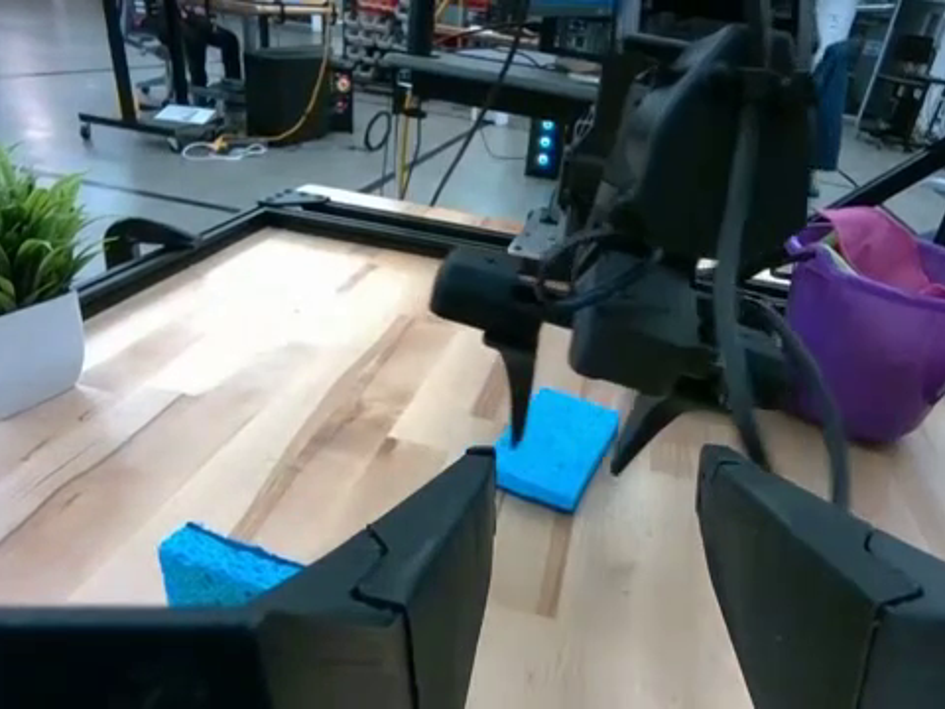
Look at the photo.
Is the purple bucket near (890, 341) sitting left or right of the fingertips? right
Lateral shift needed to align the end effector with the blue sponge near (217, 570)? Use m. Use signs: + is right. -0.133
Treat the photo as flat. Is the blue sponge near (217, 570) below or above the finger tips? below
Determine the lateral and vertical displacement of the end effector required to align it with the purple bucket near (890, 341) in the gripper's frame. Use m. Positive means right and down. [0.225, 0.081]
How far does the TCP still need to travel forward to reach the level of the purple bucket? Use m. 0.317
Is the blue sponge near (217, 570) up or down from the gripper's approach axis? down
